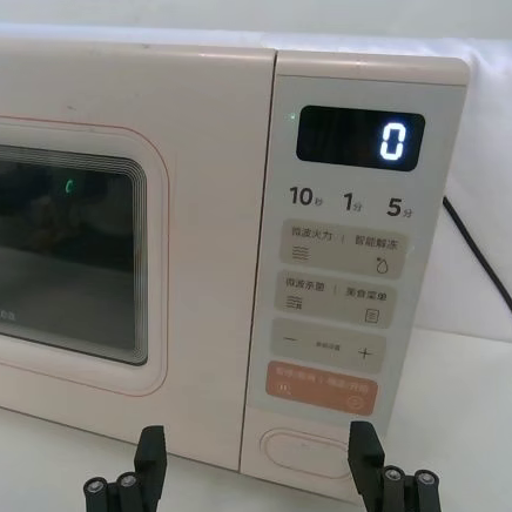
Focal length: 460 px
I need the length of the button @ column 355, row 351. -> Looks like 0.059 meters.
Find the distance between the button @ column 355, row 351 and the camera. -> It's roughly 0.240 meters from the lens.
